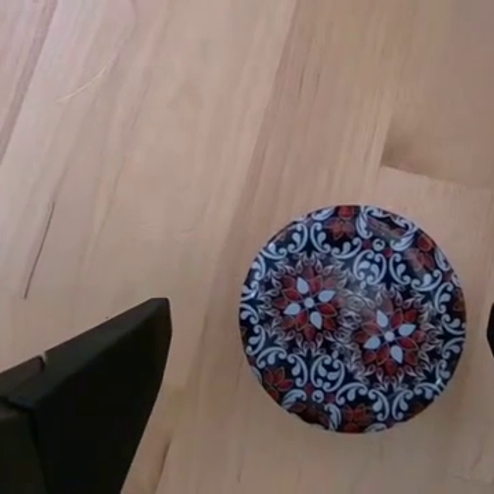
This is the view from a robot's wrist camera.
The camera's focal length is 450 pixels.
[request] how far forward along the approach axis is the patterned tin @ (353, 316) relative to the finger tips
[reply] 1 centimeter
